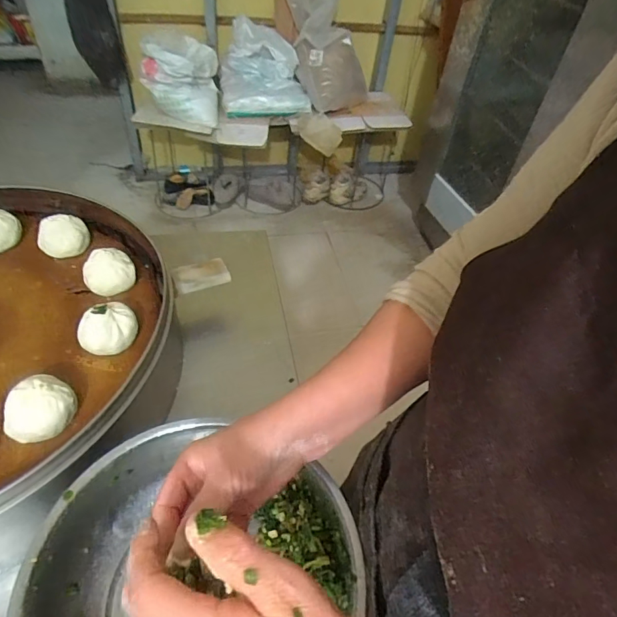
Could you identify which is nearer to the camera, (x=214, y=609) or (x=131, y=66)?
(x=214, y=609)

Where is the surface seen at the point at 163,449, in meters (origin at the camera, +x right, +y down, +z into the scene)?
(-0.138, 0.134, 0.428)

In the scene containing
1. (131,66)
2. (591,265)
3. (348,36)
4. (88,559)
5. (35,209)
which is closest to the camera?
(591,265)

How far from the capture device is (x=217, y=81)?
167.3 centimetres

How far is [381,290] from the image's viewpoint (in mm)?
1785

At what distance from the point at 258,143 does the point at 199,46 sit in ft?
1.289

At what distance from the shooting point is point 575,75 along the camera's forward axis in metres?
1.129

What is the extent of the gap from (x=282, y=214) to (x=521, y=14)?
116.3cm

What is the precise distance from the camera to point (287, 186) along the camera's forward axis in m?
2.198

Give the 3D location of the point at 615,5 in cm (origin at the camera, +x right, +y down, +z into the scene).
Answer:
(70.1, -69.2, 102.1)

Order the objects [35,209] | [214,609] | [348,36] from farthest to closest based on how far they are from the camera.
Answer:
[348,36] > [35,209] > [214,609]

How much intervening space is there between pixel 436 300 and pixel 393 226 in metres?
1.794

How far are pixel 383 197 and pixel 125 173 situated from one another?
125.2 centimetres

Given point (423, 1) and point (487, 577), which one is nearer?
point (487, 577)

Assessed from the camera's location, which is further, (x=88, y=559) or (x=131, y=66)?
(x=131, y=66)

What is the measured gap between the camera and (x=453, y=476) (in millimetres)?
210

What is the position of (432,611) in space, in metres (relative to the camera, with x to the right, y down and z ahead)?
(0.066, 0.162, 0.239)

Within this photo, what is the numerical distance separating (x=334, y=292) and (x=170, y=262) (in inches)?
43.49

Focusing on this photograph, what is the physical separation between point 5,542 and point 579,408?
485 millimetres

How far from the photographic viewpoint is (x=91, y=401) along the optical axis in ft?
1.487

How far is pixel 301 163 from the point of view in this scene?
221.2 centimetres

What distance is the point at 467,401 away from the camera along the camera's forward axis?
0.213m

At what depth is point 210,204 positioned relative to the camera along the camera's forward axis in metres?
2.028
